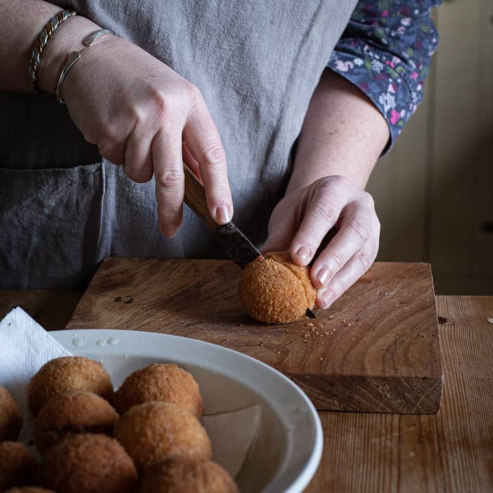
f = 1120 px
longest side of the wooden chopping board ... 10 in
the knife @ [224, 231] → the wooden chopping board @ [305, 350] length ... 5 in
